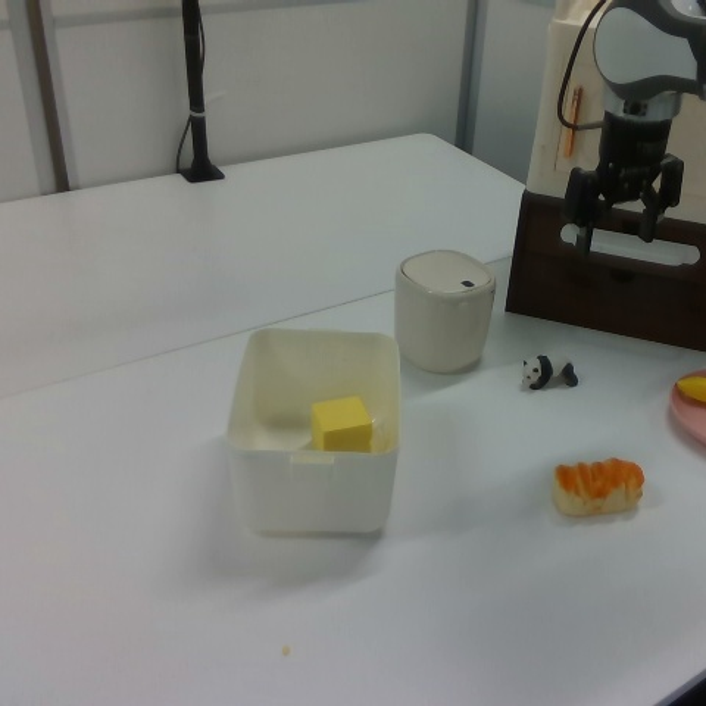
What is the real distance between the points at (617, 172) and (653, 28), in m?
0.25
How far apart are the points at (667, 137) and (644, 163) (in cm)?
3.8
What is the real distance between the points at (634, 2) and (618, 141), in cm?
20.5
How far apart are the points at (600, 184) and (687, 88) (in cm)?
26.5
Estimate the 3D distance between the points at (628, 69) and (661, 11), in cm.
5.6
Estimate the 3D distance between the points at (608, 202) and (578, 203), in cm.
3.7
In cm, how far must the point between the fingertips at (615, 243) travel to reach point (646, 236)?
4.3
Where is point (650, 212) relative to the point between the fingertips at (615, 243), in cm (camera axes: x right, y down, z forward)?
4.2, -3.7, -0.5
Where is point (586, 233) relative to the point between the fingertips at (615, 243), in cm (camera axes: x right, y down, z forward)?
-4.2, -0.7, -3.8
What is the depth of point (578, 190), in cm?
101.4
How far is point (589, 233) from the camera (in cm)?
105.2
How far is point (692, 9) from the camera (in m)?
0.81
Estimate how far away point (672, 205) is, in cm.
108.0
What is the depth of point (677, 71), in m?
0.78
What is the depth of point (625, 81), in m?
0.82
